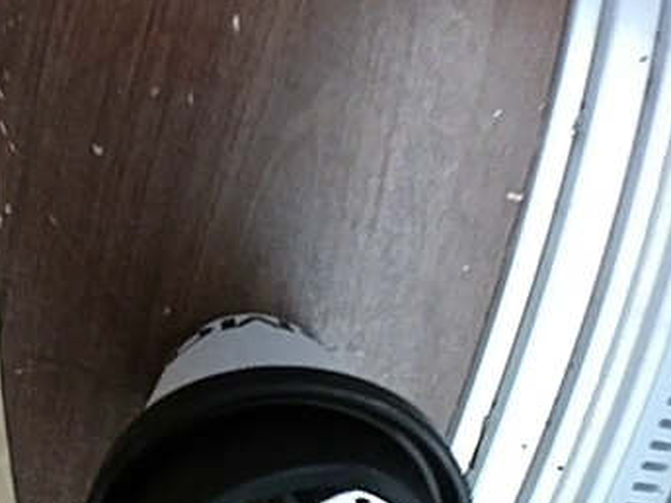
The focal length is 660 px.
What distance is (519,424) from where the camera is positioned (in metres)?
0.259

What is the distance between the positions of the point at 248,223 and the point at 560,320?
13.0 centimetres

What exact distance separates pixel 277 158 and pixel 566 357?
0.464 ft

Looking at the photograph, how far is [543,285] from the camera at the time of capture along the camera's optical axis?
0.823 feet

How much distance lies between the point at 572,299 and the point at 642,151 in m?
0.068

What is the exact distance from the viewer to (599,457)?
268 millimetres

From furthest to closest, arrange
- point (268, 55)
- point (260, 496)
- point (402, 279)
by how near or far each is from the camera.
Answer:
1. point (402, 279)
2. point (268, 55)
3. point (260, 496)

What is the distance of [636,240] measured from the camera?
10.04 inches

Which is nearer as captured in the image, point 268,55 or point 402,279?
point 268,55

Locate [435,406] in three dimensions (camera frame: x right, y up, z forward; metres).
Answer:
(0.040, -0.060, 0.251)

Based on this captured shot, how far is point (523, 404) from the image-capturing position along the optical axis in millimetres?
257

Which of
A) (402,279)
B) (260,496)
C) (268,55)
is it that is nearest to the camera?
(260,496)

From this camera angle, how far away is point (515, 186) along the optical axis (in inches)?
9.56

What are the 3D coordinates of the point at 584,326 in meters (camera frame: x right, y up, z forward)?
(0.103, -0.030, 0.257)

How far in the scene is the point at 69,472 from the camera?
0.747ft

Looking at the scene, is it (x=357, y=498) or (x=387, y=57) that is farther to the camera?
(x=387, y=57)

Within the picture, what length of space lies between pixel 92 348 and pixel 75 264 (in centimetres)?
3.1

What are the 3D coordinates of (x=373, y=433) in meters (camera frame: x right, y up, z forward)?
(0.008, -0.035, 0.122)

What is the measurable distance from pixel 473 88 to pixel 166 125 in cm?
11.1

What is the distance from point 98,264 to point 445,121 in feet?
0.440

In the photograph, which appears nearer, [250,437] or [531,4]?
[250,437]

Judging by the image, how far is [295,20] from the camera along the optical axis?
219mm

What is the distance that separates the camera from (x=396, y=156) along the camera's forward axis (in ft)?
0.765
